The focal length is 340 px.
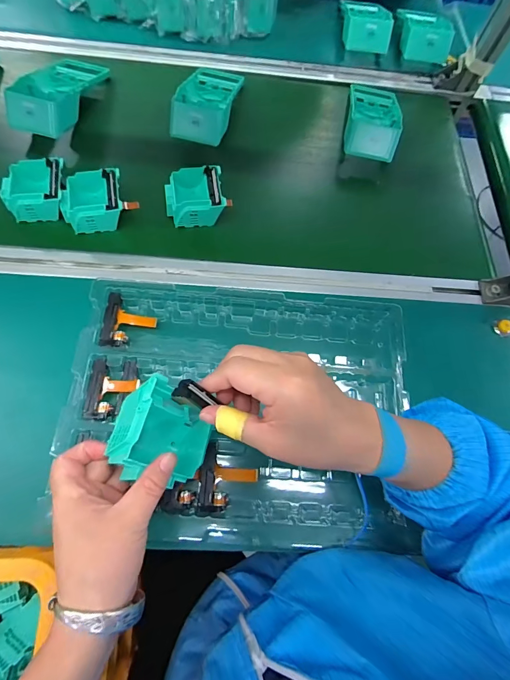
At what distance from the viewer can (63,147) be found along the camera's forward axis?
542 mm

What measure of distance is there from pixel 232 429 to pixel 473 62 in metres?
0.80

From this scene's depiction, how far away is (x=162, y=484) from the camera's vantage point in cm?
25.8

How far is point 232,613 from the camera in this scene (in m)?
0.40

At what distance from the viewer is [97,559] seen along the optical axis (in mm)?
219

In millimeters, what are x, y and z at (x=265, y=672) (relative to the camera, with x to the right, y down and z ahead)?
(7, 221, 228)

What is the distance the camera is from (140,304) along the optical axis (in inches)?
16.97

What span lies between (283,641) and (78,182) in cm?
55.4

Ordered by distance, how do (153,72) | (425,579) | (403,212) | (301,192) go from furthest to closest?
1. (301,192)
2. (403,212)
3. (153,72)
4. (425,579)

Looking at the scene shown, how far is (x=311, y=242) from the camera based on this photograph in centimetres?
102.8

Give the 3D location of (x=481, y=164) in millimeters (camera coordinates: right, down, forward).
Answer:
(455, -353, 690)

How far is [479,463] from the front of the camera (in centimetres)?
27.0

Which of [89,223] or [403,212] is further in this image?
[403,212]

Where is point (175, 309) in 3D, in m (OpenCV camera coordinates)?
(-0.100, -0.039, 0.434)

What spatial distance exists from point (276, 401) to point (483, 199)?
0.68 m

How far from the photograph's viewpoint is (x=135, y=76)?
2.064 feet

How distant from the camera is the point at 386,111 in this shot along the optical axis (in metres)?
0.60

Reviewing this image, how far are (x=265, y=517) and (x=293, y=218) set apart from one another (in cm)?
88.0

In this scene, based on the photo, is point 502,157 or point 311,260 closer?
point 502,157

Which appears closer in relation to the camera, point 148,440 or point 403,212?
point 148,440

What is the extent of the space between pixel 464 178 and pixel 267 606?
72.4 centimetres

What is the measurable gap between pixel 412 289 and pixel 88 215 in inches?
17.74

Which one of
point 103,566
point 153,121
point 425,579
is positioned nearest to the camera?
point 103,566
